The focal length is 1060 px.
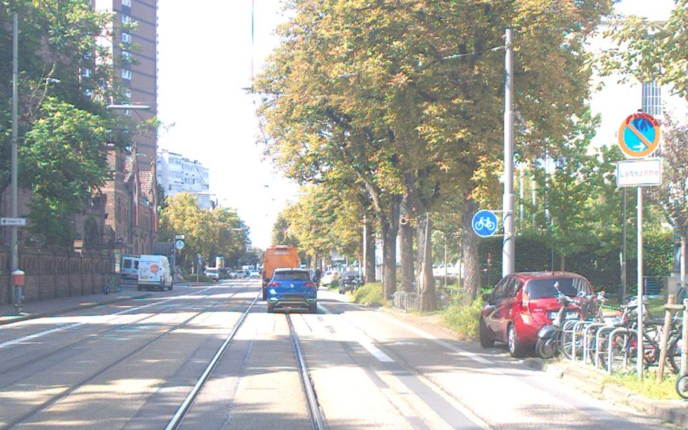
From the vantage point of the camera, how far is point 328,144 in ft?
175

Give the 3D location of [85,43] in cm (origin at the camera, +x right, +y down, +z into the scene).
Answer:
(-1166, -734, 4787)

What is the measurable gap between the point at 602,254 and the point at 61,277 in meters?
26.6

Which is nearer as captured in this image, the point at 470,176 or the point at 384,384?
the point at 384,384

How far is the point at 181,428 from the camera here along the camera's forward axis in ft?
32.7

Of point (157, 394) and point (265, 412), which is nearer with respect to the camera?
point (265, 412)

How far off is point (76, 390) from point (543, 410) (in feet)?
18.7

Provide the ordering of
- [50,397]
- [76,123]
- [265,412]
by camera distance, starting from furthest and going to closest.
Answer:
[76,123]
[50,397]
[265,412]

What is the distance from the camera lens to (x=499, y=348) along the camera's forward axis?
69.3ft

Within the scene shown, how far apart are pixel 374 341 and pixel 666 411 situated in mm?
10939

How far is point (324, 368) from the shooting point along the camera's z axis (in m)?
16.0

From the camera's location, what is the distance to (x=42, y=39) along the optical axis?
48.8m

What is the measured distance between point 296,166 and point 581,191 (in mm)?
17406

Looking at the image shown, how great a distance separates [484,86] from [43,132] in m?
25.6

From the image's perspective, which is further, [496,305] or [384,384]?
[496,305]

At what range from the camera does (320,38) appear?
28.6 metres

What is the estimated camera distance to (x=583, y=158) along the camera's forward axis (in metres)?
40.3

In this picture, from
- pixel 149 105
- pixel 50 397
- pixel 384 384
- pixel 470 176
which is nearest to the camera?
pixel 50 397

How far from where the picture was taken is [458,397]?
12855 millimetres

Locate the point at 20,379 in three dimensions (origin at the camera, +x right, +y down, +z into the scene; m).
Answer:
(-4.42, 2.14, 14.25)

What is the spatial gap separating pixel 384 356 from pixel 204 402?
678 cm

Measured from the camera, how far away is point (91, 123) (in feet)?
155

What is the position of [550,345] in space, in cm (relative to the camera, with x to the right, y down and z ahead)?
(364, 219, 1870)
